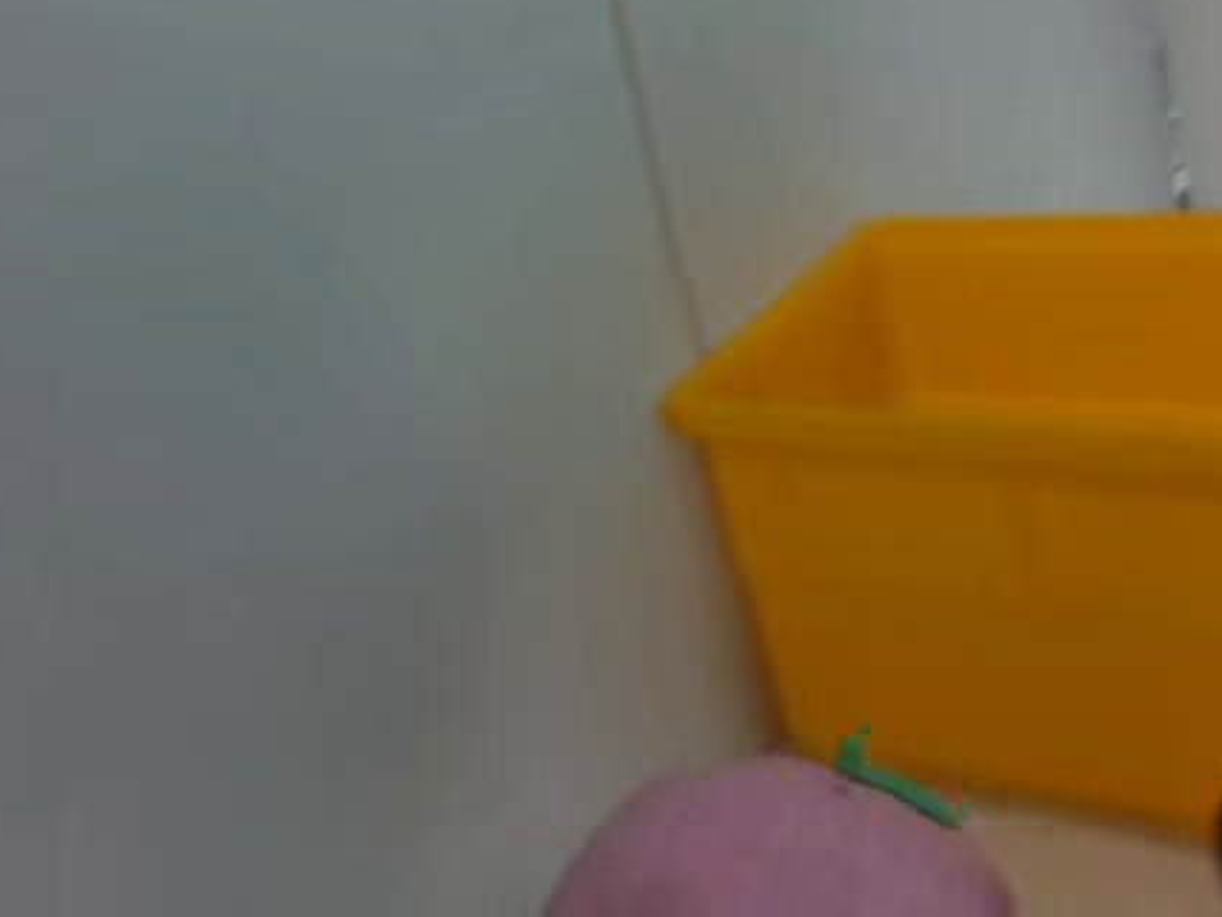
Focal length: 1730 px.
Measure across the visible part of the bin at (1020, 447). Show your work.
Actual span: about 16.8 cm
Edges: (996, 221), (996, 792)
Span in pixels = 792 - 221 = 571 px
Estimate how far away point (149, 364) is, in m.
0.333
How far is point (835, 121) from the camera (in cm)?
55.6
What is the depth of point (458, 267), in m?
0.408
